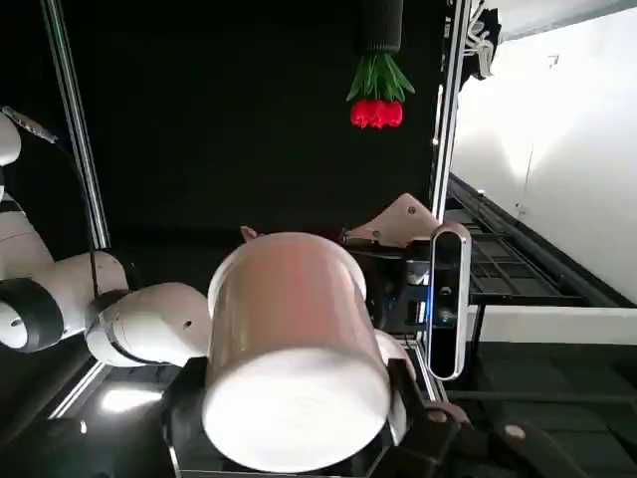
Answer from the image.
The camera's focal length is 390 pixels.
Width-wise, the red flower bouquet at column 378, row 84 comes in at 109 mm.
